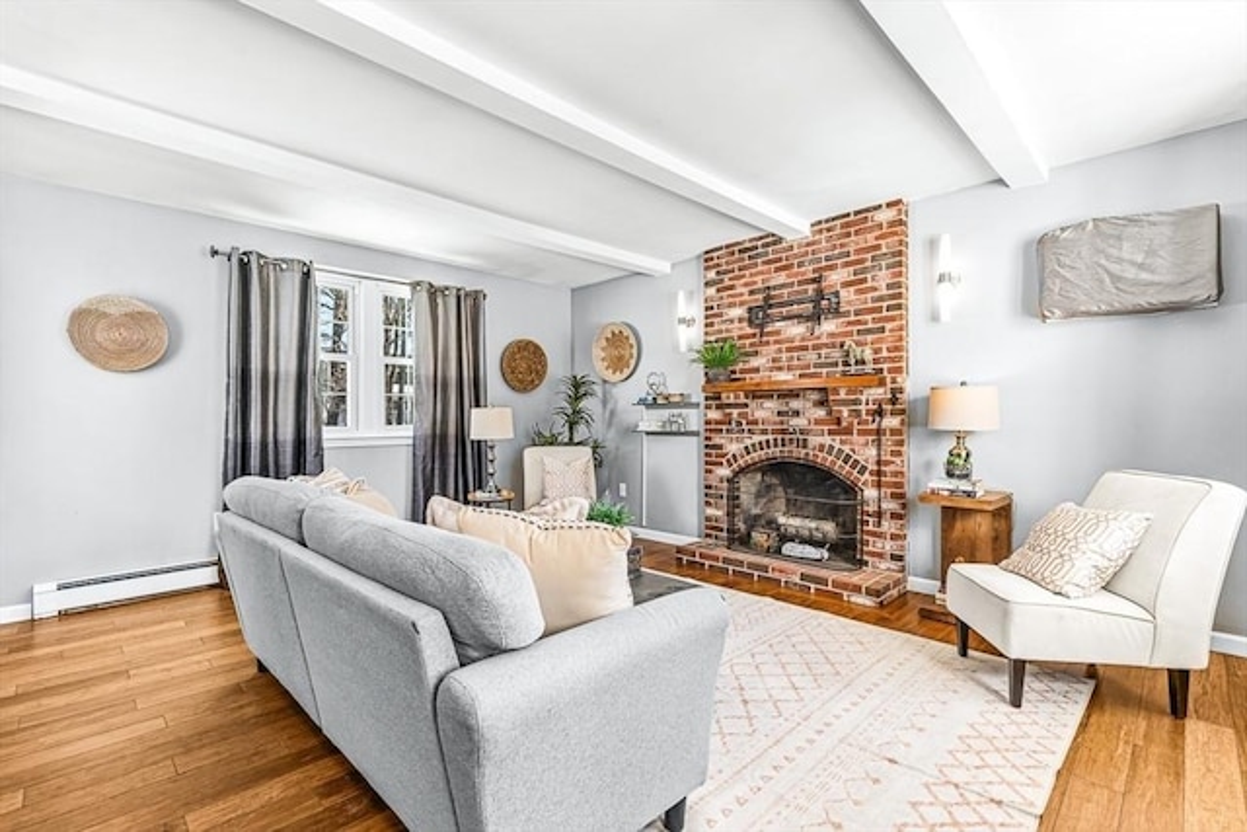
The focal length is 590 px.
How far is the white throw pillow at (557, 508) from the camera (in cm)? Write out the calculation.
Edge pixels: (525, 511), (590, 511)
Actual span ≈ 23.1 cm
Span in pixels = 590 − 525 = 65 px
Distance from the camera = focal length × actual span / span in pixels = 590 × 23.1 / 65 = 209.7 cm
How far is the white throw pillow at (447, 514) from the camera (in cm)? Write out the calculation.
Edge pixels: (425, 509), (460, 518)
Actual span ≈ 10.7 cm
Span in pixels = √((460 − 425)² + (518 − 509)²) = 36 px
Distance from the camera = focal length × actual span / span in pixels = 590 × 10.7 / 36 = 175.4 cm
